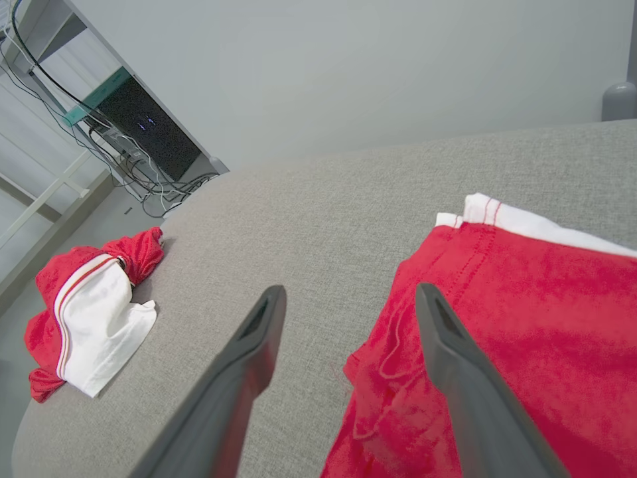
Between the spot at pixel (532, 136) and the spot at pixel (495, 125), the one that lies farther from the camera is the spot at pixel (495, 125).
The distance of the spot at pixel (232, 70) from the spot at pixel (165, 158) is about 118.6cm.
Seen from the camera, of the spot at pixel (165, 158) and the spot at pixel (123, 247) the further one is the spot at pixel (165, 158).
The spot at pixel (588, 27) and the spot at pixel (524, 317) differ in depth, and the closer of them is the spot at pixel (524, 317).
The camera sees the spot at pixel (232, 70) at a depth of 71.3cm.
